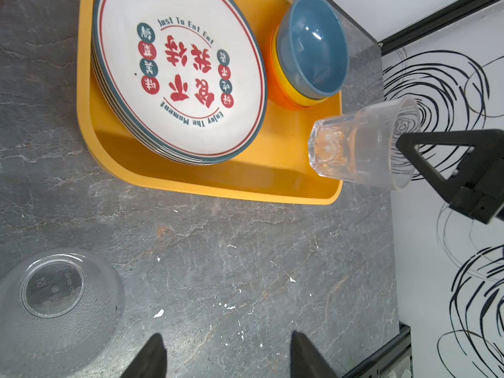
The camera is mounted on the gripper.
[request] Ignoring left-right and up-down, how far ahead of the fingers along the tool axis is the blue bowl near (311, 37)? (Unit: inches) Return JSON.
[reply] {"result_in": 13.5}
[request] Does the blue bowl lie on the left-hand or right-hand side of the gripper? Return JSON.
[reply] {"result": "right"}
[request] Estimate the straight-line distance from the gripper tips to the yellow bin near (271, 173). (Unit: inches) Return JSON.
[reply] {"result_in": 12.4}
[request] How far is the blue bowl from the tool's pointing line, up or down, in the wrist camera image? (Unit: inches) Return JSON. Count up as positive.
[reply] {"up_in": 4.6}
